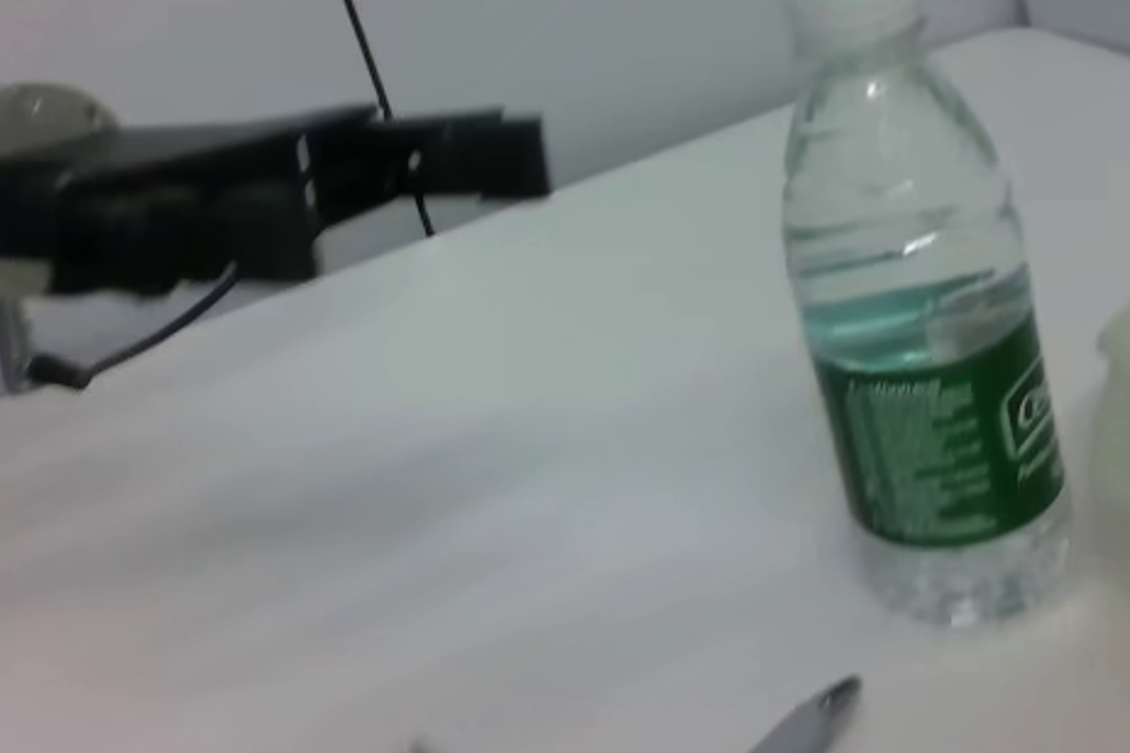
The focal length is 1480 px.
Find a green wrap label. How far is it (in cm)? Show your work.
Location: (947, 433)
Opposite edges: (841, 463), (1052, 421)
Apparent span = √((1052 − 841)² + (463 − 421)²) = 215 px
Real span ≈ 5.5 cm
Distance = focal length × real span / apparent span = 1480 × 5.5 / 215 = 37.9 cm
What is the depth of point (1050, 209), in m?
0.620
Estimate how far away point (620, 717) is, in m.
0.401
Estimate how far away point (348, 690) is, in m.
0.442
